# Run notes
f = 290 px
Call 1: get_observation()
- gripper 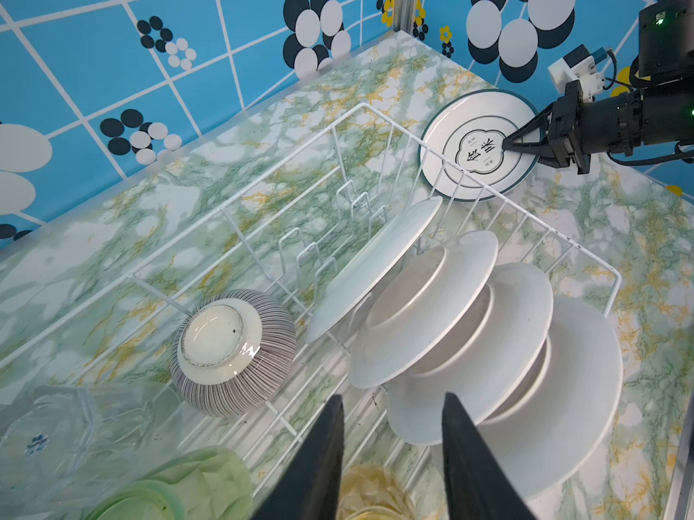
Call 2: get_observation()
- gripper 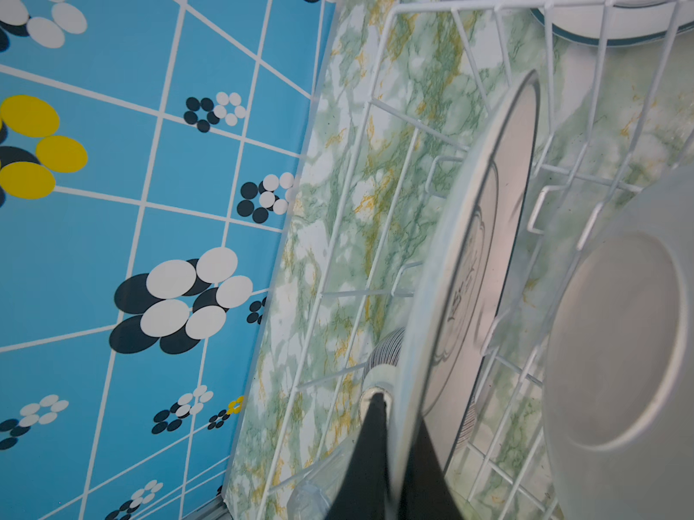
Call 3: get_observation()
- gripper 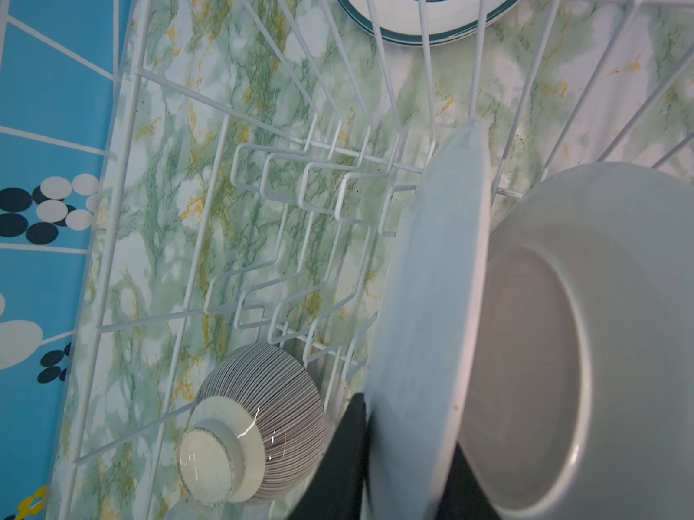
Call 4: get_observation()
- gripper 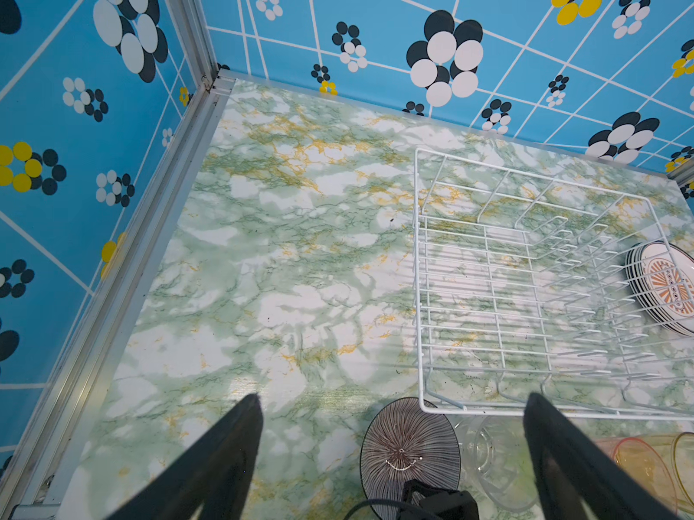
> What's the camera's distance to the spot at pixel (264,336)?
16.3 inches.
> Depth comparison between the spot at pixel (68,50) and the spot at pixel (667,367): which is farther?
The spot at pixel (667,367).
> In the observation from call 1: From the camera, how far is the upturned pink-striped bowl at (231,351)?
10.5 inches.
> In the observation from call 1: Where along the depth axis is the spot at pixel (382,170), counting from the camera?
17.0 inches.
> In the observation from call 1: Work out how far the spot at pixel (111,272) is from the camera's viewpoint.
15.6 inches.
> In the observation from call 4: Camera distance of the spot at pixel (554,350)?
17.3 inches.
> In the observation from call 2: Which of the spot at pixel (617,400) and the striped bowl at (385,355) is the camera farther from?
The striped bowl at (385,355).
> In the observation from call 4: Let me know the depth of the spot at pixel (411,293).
17.9 inches.
